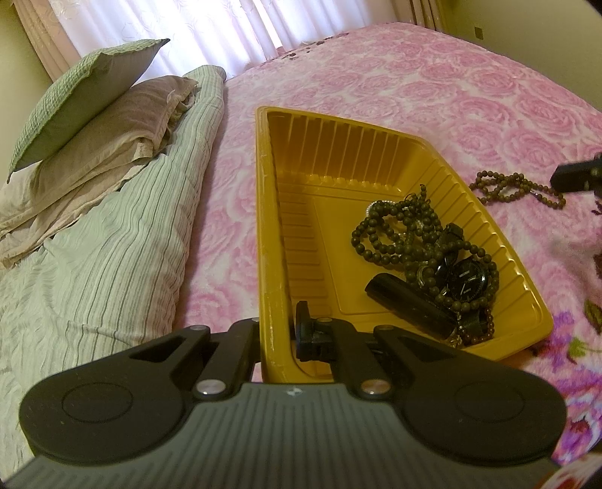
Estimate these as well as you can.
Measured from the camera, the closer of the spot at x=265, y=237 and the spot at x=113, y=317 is the spot at x=265, y=237.
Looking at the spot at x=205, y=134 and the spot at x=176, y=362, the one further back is the spot at x=205, y=134.
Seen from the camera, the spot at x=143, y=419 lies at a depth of 4.3 centimeters.
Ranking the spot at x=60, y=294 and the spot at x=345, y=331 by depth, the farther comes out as the spot at x=60, y=294.
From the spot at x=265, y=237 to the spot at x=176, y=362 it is 8.3 centimeters.
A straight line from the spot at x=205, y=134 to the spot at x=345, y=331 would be 57.7 centimeters long.
